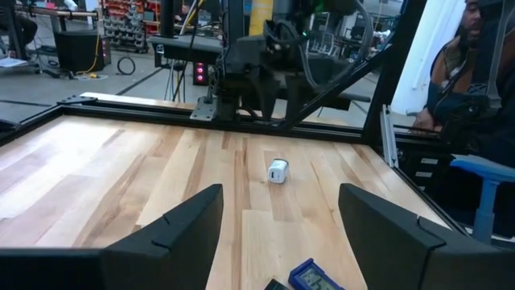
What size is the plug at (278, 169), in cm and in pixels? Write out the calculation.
Real span ~ 4.3 cm
Edge pixels: (274, 183), (281, 159)
Apparent span = sqrt((281 - 274)**2 + (183 - 159)**2) = 25 px
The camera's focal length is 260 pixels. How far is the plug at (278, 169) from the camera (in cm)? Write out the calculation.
Depth = focal length * real span / apparent span = 260 * 4.3 / 25 = 44.7 cm
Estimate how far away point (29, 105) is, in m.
2.639
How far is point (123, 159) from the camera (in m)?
0.444
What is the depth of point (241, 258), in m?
0.293
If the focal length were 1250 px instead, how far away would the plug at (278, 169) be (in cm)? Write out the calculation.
Depth = focal length * real span / apparent span = 1250 * 4.3 / 25 = 215.0 cm
